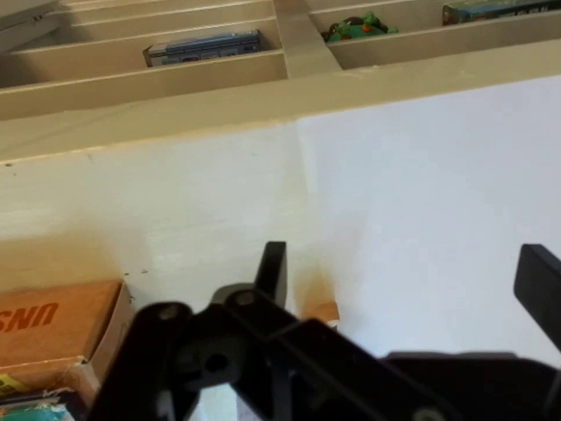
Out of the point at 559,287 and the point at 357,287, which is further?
the point at 357,287

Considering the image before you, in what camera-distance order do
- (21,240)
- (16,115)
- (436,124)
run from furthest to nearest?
(16,115) > (21,240) > (436,124)

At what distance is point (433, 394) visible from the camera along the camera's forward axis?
2.84 inches

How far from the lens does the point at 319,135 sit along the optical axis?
19.9 cm

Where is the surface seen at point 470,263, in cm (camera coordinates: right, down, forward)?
(11.3, 3.2, 24.6)

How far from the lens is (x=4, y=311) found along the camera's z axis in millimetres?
222

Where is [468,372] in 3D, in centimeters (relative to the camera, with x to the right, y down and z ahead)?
(4.0, 3.4, 8.7)

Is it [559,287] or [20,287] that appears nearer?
[559,287]

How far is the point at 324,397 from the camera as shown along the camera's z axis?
81mm

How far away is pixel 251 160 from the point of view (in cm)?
20.4

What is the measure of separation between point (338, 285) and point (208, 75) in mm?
410

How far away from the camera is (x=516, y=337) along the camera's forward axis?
285 mm

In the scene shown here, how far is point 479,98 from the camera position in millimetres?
193

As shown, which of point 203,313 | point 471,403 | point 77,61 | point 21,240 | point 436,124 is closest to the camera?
point 471,403

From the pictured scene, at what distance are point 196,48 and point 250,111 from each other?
0.610 metres

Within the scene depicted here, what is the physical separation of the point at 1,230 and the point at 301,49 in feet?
1.027

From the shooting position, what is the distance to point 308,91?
0.727 ft

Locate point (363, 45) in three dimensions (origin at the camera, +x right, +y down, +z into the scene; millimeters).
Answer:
(110, -217, 558)

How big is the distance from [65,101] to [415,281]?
0.521m

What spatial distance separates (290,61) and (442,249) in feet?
0.777

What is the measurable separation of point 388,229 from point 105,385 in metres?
0.171

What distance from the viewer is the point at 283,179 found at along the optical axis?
210 mm

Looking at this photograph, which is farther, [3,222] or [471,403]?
[3,222]
